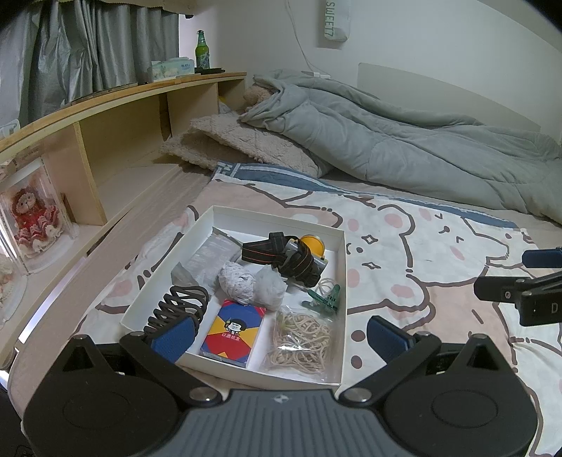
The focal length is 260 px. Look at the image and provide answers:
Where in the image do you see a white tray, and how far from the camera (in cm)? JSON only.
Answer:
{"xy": [342, 267], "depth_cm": 42.5}

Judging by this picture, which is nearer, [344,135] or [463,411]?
[463,411]

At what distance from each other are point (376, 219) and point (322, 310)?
31.2 centimetres

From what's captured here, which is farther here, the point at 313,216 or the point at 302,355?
the point at 313,216

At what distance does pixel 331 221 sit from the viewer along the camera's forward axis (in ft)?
1.929

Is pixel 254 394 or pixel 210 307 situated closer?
pixel 254 394

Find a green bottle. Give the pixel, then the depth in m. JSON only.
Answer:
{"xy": [202, 53], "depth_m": 0.958}

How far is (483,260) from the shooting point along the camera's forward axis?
1.596 ft

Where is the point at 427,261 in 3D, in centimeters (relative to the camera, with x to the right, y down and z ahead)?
(30.8, 0.7, 49.0)

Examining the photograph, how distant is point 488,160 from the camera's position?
694 mm

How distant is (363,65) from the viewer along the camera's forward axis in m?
0.973

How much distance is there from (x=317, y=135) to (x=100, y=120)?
0.710 metres

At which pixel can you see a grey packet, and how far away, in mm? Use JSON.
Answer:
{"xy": [211, 251], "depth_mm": 442}

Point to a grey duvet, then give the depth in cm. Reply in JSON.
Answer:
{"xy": [404, 141], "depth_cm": 78.4}

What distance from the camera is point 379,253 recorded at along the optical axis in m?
0.512

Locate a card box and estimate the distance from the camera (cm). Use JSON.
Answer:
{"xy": [234, 327], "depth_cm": 33.0}

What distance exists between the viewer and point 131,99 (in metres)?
0.484

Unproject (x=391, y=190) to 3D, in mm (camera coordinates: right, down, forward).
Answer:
(358, -218, 774)

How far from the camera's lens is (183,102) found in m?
0.935

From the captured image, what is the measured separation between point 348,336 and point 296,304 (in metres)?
0.095

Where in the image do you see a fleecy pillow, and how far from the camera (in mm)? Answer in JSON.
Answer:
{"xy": [242, 146], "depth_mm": 694}

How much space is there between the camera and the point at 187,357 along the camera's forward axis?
26.7 cm

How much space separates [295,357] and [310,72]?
1126mm
